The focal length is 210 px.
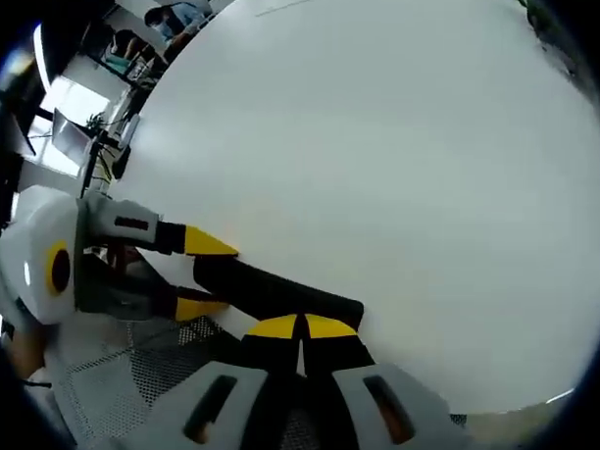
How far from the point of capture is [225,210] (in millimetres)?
193

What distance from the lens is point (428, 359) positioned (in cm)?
10.0

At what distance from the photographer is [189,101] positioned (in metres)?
0.289

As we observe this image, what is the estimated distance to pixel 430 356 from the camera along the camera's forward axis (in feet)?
0.327

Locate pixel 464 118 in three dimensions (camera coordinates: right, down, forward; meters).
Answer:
(0.134, -0.087, 0.112)

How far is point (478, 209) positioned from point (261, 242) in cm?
17.0

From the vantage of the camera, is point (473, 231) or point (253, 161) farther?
point (253, 161)

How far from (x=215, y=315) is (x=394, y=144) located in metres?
0.215

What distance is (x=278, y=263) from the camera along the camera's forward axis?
159 mm

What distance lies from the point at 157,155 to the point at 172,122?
70mm

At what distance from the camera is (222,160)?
209 mm

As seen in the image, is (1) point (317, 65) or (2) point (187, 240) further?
(1) point (317, 65)

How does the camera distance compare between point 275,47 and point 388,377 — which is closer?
point 388,377

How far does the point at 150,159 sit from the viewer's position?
1.024 feet

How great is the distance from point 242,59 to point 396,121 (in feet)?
0.912

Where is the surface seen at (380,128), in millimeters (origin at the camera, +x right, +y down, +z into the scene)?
(64, -76, 142)

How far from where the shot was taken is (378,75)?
0.149 m

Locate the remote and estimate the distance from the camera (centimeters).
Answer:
(284, 291), 14.2 centimeters
